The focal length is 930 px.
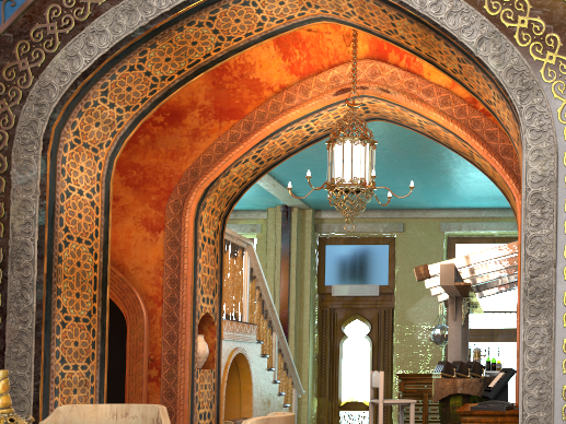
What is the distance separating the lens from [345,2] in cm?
788

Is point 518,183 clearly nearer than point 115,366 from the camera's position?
Yes

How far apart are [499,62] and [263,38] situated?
2.45 m

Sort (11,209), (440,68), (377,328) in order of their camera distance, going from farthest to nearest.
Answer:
(377,328) > (440,68) > (11,209)

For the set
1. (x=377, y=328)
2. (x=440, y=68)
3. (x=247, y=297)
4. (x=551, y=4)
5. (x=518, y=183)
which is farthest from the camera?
(x=377, y=328)

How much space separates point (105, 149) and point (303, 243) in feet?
32.2

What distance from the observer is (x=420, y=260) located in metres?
17.8

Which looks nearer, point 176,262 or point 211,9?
point 211,9

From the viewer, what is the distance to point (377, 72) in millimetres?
10337

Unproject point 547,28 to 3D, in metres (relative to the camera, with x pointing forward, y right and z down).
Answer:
(6.92, 1.93, -1.37)

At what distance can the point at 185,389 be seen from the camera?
10.4m

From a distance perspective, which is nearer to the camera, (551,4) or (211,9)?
(551,4)

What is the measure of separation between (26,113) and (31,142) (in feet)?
0.73

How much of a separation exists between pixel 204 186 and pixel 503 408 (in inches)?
201

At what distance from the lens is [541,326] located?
646 centimetres

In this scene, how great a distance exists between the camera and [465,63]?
7377mm

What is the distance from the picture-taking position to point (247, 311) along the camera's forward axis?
13.0 meters

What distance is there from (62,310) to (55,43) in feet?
6.68

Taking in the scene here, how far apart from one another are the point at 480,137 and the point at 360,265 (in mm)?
8393

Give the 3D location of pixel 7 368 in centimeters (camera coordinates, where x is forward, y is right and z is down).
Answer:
(736, -198, 118)

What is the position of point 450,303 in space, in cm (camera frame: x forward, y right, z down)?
(1236, 223, 120)

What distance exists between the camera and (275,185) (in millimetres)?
15955

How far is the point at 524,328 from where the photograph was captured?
649 cm
